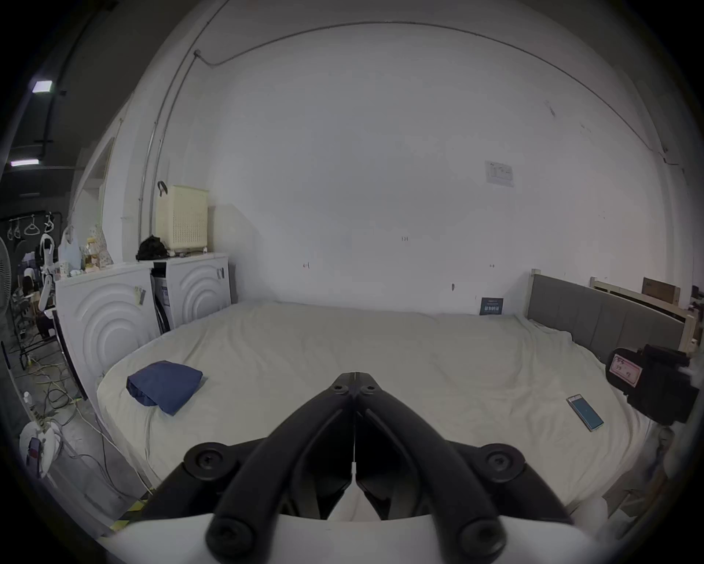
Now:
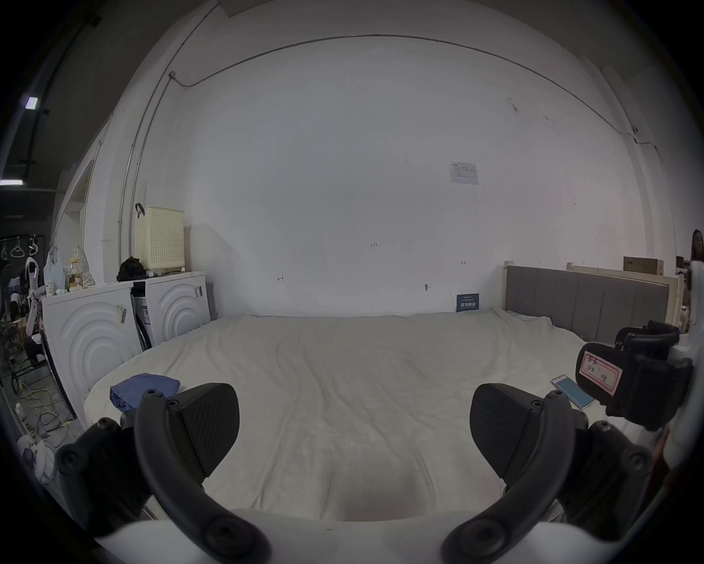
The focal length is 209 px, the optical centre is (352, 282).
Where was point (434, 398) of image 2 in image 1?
[460, 406]
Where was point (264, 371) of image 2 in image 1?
[291, 365]
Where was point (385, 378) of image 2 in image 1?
[414, 381]
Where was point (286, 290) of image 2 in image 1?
[310, 278]
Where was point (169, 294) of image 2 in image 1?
[191, 275]
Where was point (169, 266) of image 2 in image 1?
[191, 246]
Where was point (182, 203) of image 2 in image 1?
[207, 183]
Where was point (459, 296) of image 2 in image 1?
[483, 299]
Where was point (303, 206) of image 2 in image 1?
[334, 193]
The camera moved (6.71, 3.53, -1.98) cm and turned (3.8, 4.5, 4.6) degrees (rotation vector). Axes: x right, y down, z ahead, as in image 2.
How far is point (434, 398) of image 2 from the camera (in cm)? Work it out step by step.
Same point in image 1: (460, 406)
Lens distortion: too large to triangulate
Estimated depth ≈ 47.8 cm
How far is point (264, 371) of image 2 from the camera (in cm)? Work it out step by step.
Same point in image 1: (291, 365)
Lens distortion: too large to triangulate
Estimated depth ≈ 63.0 cm
